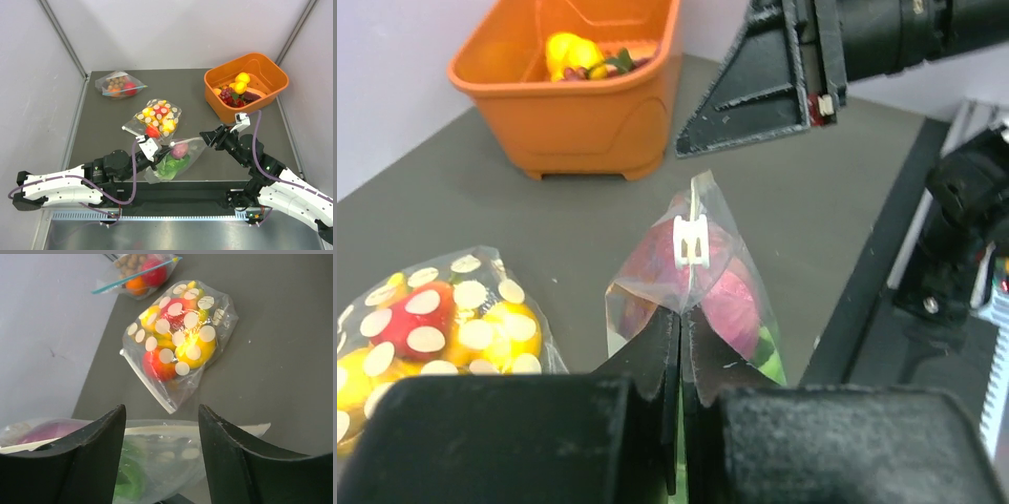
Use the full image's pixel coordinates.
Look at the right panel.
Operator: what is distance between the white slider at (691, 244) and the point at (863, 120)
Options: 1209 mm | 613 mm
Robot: 613 mm
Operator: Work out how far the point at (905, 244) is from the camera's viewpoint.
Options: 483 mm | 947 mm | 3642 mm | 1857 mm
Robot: 483 mm
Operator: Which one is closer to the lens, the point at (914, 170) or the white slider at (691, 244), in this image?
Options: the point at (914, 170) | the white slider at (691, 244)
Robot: the white slider at (691, 244)
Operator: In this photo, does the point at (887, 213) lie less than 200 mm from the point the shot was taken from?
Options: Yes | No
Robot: No
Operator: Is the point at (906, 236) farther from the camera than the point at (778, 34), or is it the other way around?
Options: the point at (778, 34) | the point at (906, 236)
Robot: the point at (906, 236)
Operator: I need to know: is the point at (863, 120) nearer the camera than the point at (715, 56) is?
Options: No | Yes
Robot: Yes
